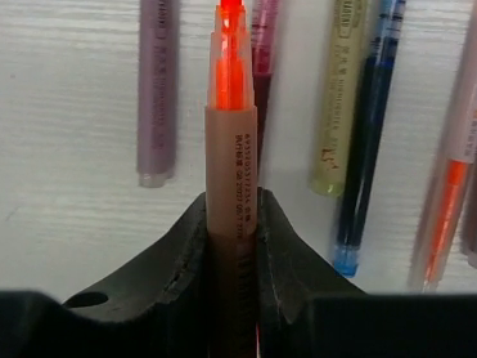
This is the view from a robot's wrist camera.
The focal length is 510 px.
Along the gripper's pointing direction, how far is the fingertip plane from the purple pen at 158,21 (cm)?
6 centimeters
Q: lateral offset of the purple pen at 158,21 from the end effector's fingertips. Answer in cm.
3 centimeters left
